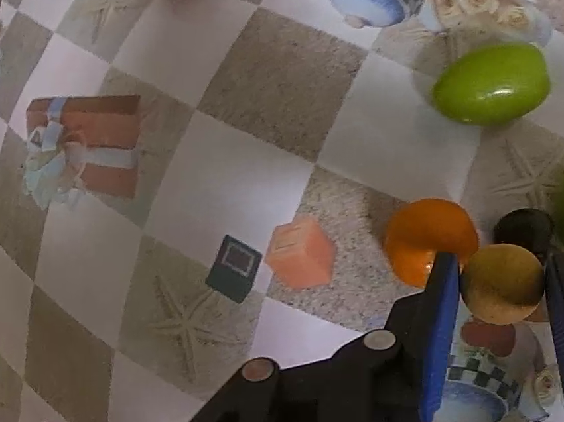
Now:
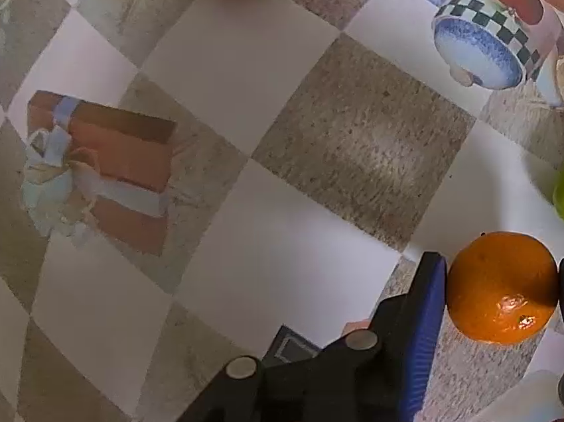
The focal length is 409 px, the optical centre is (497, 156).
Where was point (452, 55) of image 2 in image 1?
[346, 8]
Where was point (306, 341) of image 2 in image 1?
[245, 246]
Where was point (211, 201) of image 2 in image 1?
[170, 147]
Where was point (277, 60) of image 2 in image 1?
[212, 36]
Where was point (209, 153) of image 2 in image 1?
[166, 112]
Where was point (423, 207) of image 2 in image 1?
[329, 125]
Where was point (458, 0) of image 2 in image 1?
out of view
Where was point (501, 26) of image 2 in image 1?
out of view
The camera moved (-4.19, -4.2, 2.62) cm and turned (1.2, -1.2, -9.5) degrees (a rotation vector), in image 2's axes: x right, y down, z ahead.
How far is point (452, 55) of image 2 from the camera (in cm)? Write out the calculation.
Match in image 1: (346, 8)
Lens distortion: too large to triangulate
Depth by eye ≈ 16.8 cm
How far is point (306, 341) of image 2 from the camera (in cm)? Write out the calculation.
Match in image 1: (245, 246)
Lens distortion: too large to triangulate
Depth by eye ≈ 12.3 cm
